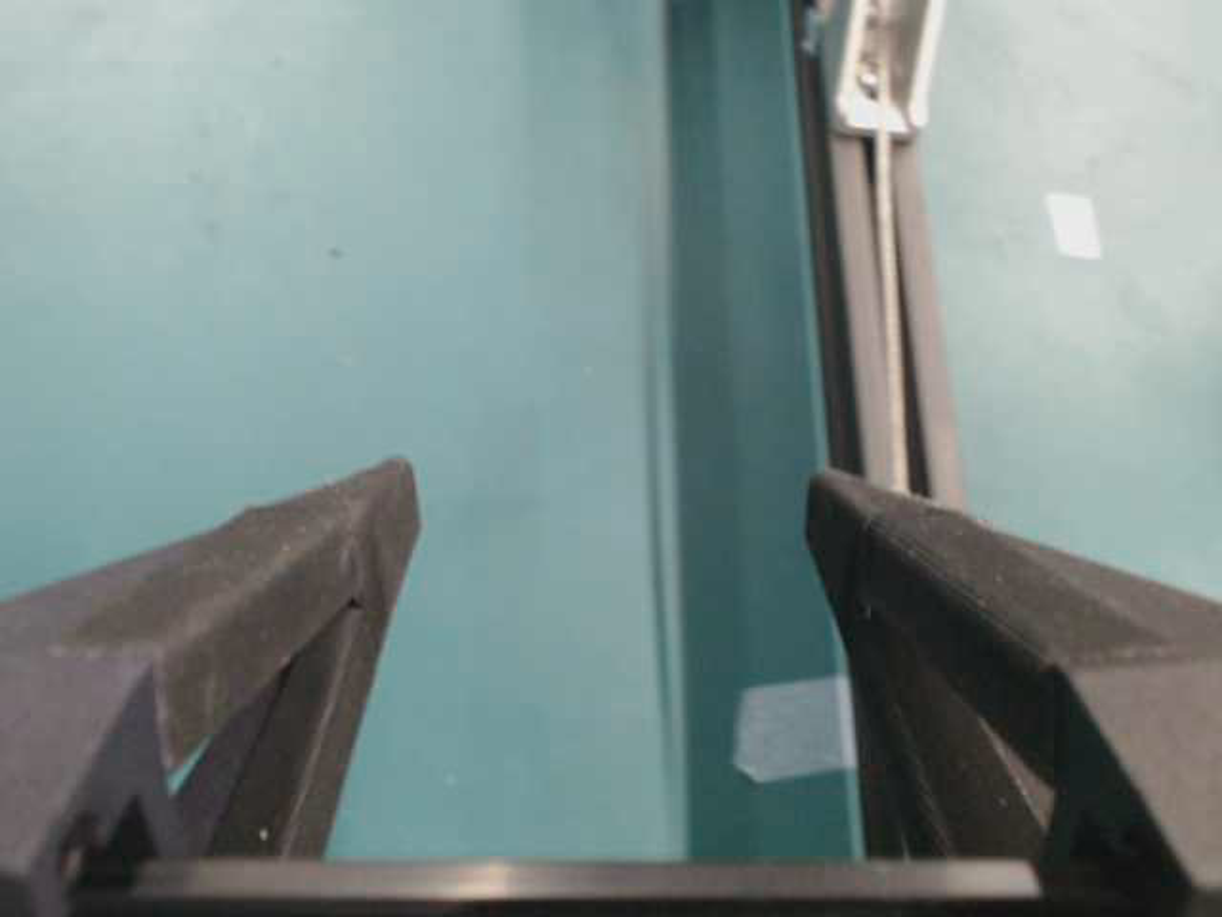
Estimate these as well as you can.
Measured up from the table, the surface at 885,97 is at 39 millimetres.
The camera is 227 millimetres above the table.
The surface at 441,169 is 0 millimetres above the table.
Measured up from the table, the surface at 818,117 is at 29 millimetres.
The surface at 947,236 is 0 millimetres above the table.
